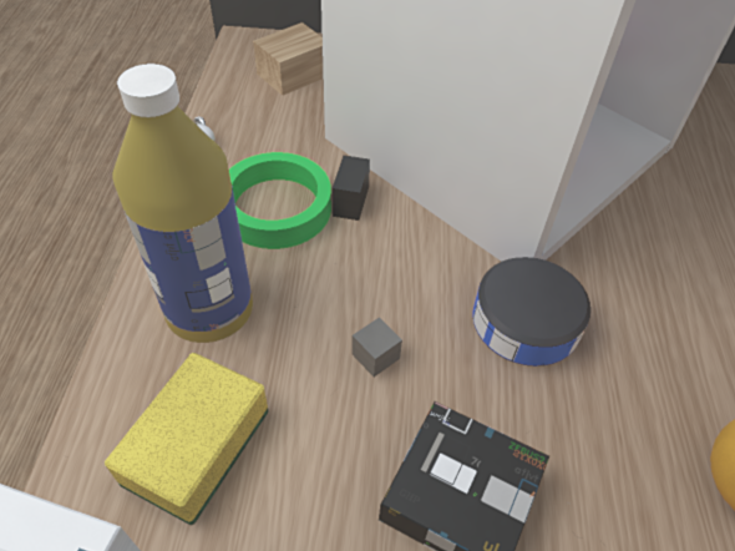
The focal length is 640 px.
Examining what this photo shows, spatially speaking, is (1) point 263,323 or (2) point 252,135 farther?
(2) point 252,135

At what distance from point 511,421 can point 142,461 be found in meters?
0.247

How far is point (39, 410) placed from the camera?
1.364m

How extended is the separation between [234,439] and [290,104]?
0.393 meters

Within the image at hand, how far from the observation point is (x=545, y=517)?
409 mm

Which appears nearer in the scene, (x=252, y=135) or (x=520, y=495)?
(x=520, y=495)

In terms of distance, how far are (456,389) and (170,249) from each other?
0.733 feet

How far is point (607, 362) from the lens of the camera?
1.592 ft

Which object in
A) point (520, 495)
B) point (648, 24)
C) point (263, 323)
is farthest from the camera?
point (648, 24)

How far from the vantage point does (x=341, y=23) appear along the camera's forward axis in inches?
20.88

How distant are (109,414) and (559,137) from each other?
0.364 m

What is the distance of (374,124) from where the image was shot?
0.572 metres

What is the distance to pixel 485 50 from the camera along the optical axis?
1.435 ft

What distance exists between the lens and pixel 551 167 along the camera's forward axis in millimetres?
451

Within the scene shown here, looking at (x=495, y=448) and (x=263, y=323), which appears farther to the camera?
(x=263, y=323)

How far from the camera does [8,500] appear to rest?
21.1cm

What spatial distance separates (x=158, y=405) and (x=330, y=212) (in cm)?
23.9

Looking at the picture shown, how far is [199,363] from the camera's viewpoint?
432mm

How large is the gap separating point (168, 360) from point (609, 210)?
16.12 inches

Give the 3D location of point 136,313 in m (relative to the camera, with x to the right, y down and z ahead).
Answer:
(-0.181, 0.030, 0.501)

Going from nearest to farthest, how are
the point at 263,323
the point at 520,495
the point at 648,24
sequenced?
the point at 520,495 → the point at 263,323 → the point at 648,24

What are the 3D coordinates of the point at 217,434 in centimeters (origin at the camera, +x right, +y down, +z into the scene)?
(-9.4, 10.0, 40.0)

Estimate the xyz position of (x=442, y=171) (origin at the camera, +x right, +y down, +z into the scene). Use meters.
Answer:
(0.064, -0.088, 0.539)
